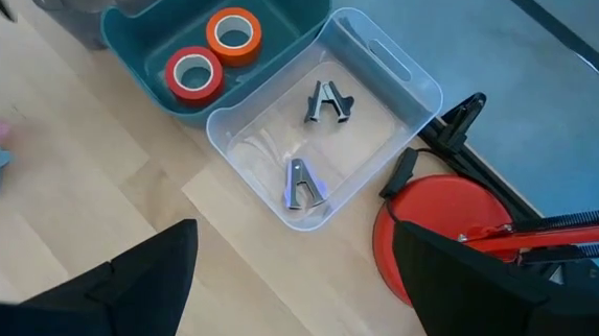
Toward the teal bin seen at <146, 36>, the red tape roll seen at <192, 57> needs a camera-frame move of 5 cm left, 2 cm up and 1 cm back.
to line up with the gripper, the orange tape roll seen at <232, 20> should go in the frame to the right.
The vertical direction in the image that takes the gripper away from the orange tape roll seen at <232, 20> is down.
